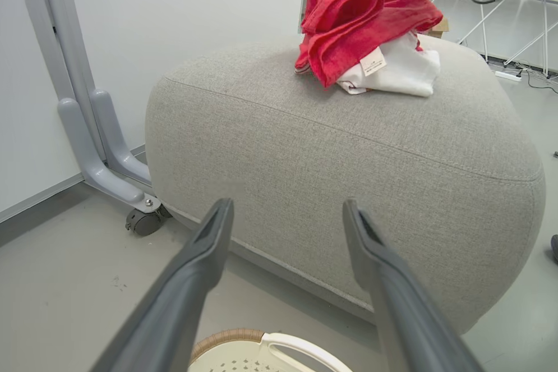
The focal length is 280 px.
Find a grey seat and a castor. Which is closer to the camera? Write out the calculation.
Grey seat: pixel (342, 169), depth: about 30.3 cm
Castor: pixel (144, 222), depth: about 56.0 cm
Compare the depths: 30.3 < 56.0
Closer to the camera: grey seat
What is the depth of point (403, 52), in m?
0.332
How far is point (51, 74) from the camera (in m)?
0.479
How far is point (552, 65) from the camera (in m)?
2.525
